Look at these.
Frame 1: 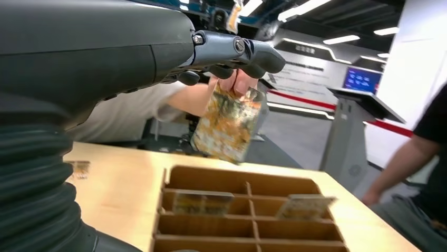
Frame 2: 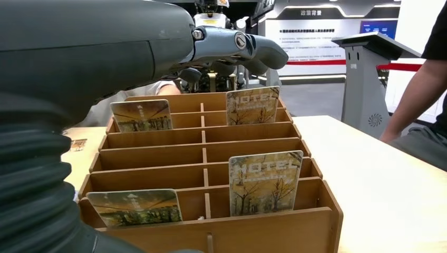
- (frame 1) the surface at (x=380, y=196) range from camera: 844 millimeters
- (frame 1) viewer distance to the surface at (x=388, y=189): 826 millimeters
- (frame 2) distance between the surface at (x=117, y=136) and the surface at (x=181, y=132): 56 millimeters
